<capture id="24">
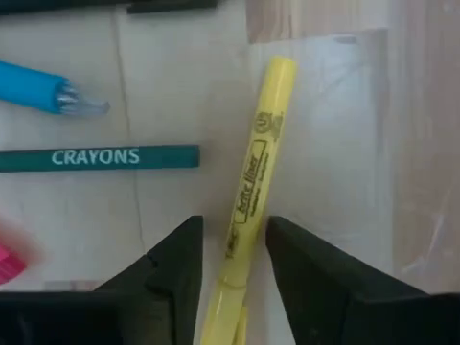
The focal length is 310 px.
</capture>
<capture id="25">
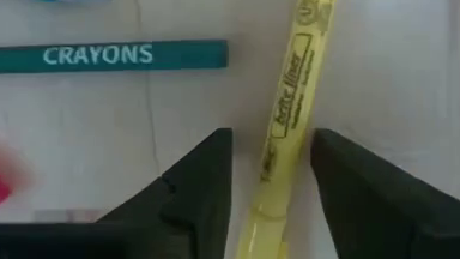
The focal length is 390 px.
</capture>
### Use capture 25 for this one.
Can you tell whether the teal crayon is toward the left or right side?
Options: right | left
left

